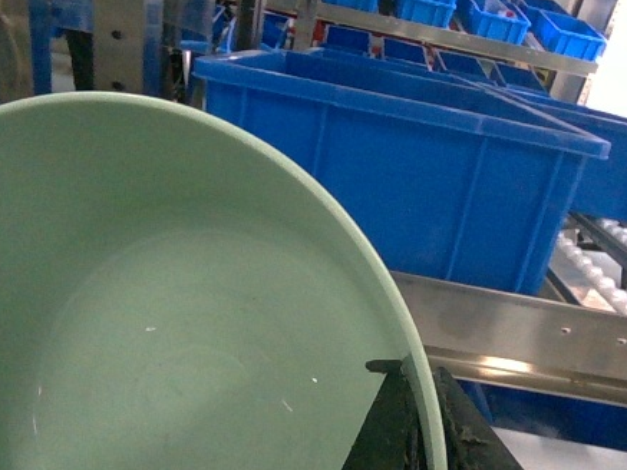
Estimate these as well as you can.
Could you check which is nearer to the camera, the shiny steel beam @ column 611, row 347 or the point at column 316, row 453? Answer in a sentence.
The point at column 316, row 453 is nearer the lens.
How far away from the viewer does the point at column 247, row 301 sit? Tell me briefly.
Estimated at 12.3 cm.
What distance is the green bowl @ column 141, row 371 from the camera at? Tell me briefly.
13.0 cm.
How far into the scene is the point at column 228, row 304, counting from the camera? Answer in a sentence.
The depth is 12.4 cm.
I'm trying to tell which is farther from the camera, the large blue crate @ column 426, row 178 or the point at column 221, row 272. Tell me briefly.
The large blue crate @ column 426, row 178, by depth.
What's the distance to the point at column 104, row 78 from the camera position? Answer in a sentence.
Its depth is about 60.4 cm.
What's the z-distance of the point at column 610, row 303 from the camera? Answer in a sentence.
It's 59.2 cm away.
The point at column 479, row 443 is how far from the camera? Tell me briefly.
Approximately 7.4 cm.
